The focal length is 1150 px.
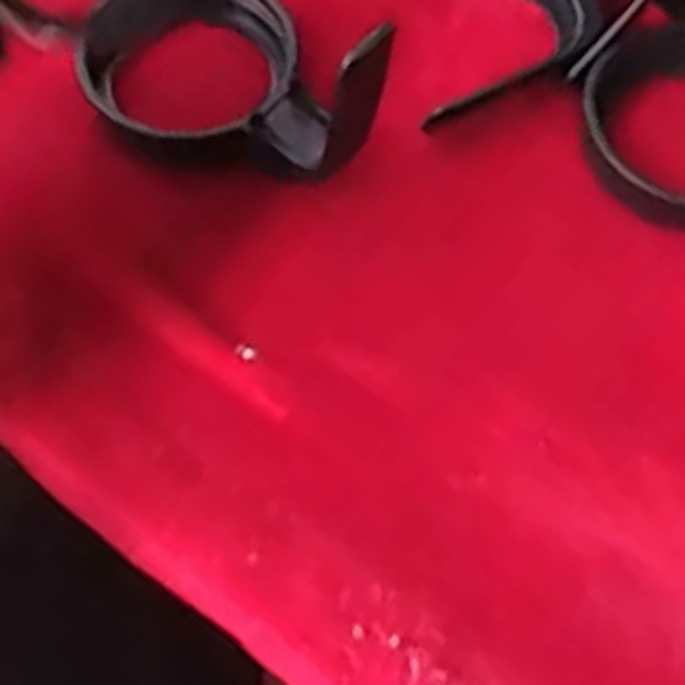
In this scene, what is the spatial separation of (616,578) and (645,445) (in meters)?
0.04

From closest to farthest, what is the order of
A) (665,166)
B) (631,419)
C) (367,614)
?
(367,614) < (631,419) < (665,166)

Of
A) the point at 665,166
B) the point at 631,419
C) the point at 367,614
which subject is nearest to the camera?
the point at 367,614

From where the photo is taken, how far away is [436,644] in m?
0.30

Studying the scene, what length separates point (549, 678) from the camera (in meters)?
0.30

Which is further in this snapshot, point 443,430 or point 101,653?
point 101,653

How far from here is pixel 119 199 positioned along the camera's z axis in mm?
354

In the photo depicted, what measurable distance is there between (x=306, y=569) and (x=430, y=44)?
0.625 feet

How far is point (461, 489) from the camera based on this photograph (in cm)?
32.3

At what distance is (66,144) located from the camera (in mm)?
356

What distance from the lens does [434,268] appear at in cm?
35.0

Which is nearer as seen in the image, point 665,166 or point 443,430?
point 443,430

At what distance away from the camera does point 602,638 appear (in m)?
0.31

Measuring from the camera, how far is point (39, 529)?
0.39 metres

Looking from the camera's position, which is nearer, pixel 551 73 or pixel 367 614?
pixel 367 614

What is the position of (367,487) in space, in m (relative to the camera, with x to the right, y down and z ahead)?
(0.007, 0.039, 0.322)

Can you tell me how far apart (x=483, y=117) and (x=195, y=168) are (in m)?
0.09

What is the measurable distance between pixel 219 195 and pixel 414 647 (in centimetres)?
14.7

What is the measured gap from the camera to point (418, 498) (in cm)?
32.1

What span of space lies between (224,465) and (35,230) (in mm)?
93

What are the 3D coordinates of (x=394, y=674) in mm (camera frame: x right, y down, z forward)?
(13, 84, 302)

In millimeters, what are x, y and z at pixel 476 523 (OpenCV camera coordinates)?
(37, 49, 319)

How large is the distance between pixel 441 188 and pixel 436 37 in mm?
71
